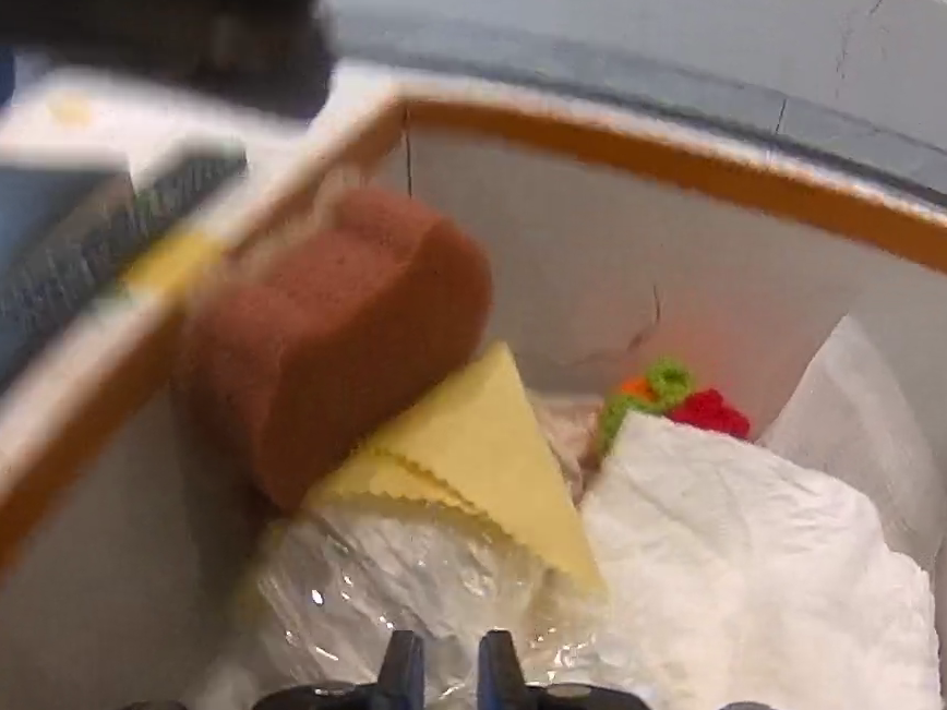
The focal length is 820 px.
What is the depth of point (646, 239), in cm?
23.9
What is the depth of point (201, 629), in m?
0.218
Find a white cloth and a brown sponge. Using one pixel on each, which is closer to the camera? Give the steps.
White cloth: at (758, 581), depth ≈ 19.6 cm
Brown sponge: at (328, 340), depth ≈ 16.2 cm
Compare the depths: 16.2 < 19.6
Closer to the camera: brown sponge
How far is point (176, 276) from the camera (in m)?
0.362
